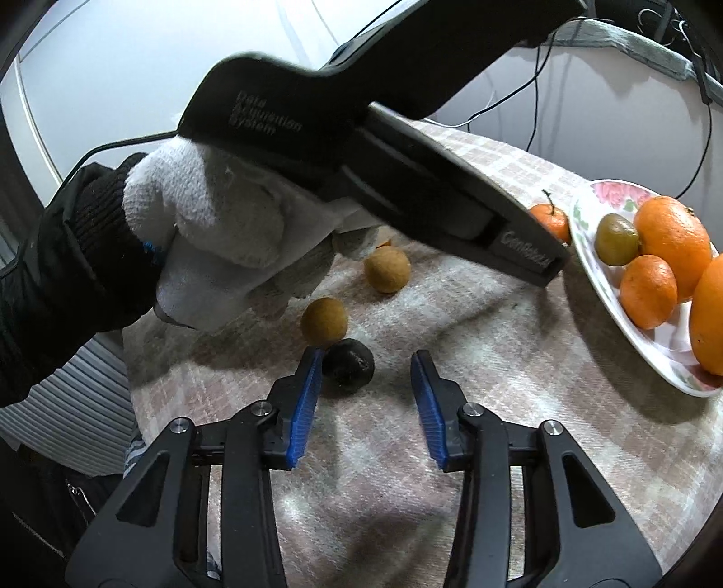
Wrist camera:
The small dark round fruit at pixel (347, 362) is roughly 0.024 metres across.
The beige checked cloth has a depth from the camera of 0.090 metres.
